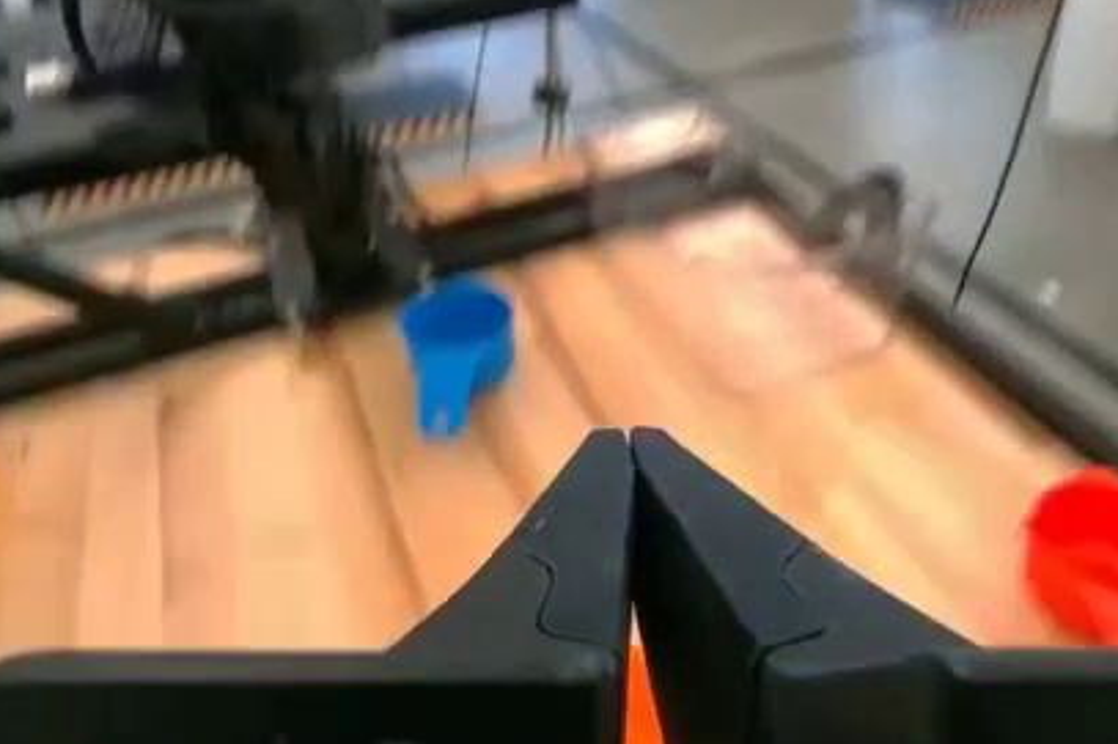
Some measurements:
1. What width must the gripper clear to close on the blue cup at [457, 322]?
approx. 7.0 centimetres
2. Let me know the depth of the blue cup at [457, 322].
approx. 63.9 centimetres
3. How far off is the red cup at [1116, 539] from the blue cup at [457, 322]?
approx. 41.7 centimetres
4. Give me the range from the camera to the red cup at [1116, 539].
approx. 46.1 centimetres
